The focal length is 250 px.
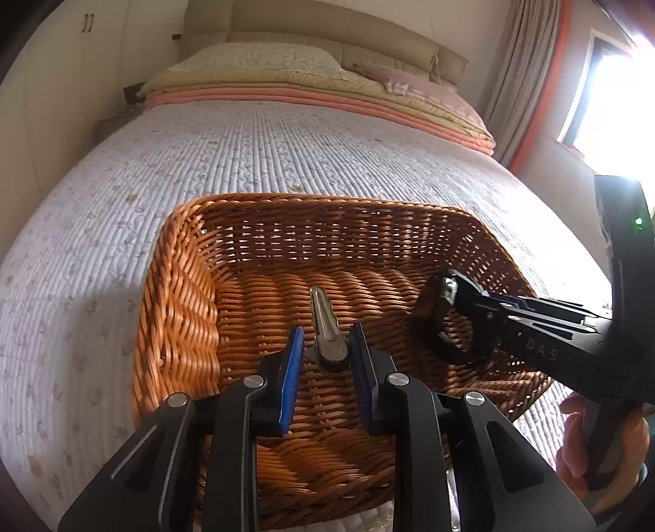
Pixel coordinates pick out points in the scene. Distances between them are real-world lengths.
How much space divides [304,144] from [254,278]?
35.8 centimetres

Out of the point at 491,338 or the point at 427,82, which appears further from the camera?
the point at 427,82

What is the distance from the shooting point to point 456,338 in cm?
17.7

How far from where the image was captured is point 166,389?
78 millimetres

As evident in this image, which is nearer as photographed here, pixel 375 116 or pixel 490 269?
pixel 490 269

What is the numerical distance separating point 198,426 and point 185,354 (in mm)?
54

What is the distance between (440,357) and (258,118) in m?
0.643

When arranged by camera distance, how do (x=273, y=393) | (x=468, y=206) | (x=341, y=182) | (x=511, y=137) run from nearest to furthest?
1. (x=273, y=393)
2. (x=341, y=182)
3. (x=468, y=206)
4. (x=511, y=137)

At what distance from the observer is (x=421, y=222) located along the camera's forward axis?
8.53 inches

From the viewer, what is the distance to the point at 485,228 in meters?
0.220

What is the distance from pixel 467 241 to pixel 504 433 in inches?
8.85

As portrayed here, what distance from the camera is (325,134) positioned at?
52.2 cm

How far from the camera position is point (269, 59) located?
690 millimetres

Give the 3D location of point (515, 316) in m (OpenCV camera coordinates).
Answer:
(0.114, 0.028, 0.120)

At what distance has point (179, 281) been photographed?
11.9 cm

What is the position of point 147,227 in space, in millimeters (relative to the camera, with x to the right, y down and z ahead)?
(-185, -44, 209)

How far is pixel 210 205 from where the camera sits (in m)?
0.153

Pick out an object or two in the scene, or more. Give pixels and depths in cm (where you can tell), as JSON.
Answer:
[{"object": "silver metal clip", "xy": [326, 327], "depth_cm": 12.6}, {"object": "white quilted bedspread", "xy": [246, 156], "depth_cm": 35.7}, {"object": "brown wicker basket", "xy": [180, 311], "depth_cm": 11.2}, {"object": "watch", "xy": [446, 327]}]
